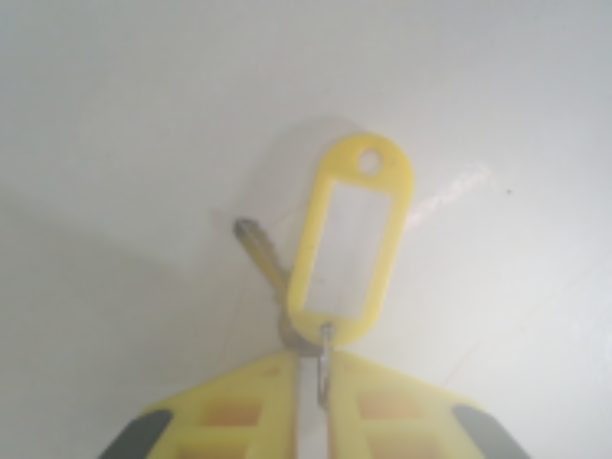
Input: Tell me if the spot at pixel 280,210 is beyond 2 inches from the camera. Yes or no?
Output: yes
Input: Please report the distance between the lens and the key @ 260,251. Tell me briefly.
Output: Estimated at 3.3 inches.
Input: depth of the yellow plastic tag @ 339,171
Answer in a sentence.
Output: That's 3.2 inches.
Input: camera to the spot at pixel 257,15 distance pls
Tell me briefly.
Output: Close to 2.9 inches.
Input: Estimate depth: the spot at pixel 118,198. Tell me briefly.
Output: Somewhere near 3.1 inches.
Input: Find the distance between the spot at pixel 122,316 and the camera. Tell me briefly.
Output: 3.3 inches from the camera.
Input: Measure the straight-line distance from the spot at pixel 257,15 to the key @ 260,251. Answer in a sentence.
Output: I get 1.9 inches.
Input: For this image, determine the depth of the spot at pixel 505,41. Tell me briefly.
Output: About 3.2 inches.
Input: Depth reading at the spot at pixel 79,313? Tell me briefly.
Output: Approximately 3.3 inches.
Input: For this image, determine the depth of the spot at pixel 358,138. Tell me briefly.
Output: About 3.1 inches from the camera.
